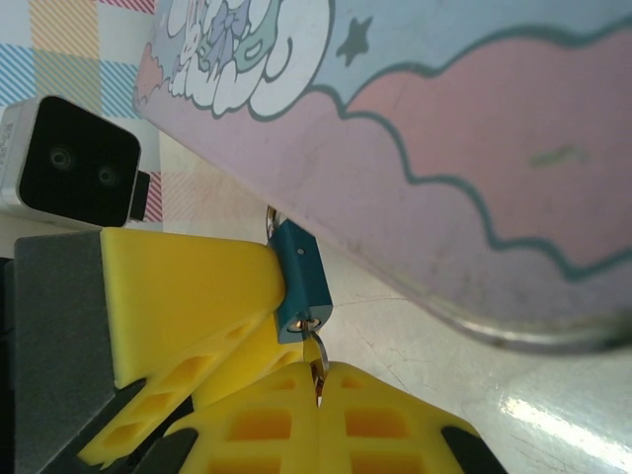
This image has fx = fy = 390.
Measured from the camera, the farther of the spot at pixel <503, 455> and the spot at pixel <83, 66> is the spot at pixel <83, 66>.
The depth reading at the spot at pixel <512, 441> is 13.8 centimetres.
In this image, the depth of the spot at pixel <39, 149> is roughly 12.5 centimetres.
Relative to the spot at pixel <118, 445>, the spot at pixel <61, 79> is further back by 50.6 centimetres.
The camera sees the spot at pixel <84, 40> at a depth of 60.6 centimetres.
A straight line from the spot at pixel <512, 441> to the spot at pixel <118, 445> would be 12.9 centimetres long.
